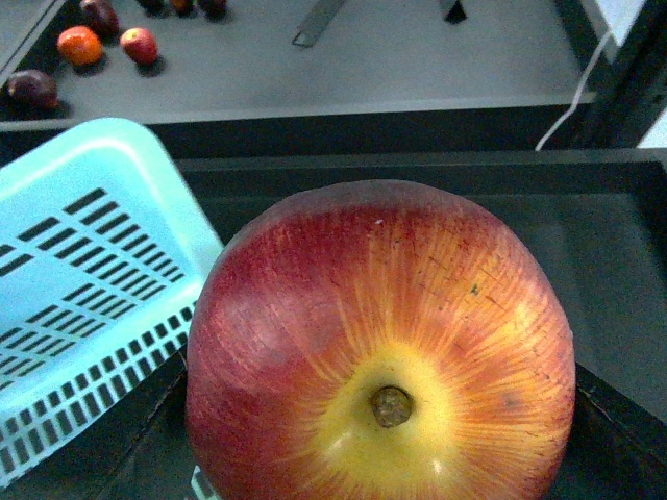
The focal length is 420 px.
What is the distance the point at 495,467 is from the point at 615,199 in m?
0.683

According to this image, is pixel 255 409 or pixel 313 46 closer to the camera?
pixel 255 409

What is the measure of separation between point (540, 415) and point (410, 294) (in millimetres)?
28

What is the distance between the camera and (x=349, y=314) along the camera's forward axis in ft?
0.202

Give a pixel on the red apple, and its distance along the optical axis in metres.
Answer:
(380, 345), 0.062 metres

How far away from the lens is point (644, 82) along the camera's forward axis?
0.519 m

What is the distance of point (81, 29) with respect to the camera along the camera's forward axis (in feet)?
3.053

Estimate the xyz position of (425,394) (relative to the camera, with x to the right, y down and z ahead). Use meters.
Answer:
(0.014, 0.022, 0.064)

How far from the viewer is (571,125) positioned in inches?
25.40

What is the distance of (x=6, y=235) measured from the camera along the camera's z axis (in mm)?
231

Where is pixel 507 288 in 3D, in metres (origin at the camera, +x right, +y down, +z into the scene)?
(0.027, 0.005, 0.065)

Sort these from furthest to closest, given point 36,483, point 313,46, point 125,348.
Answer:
point 313,46, point 125,348, point 36,483

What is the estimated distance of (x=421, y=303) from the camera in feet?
0.204

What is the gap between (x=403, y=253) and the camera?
0.208ft

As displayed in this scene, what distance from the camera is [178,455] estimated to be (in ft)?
0.252

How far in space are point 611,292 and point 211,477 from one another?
0.605 meters

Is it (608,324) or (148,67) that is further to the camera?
(148,67)
